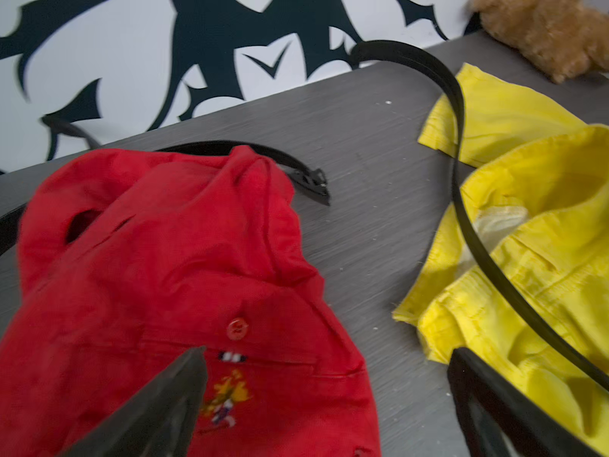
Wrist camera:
Say the depth of the red trousers at <156, 258>. [inches] Format: JSON
=> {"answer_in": 7.0}
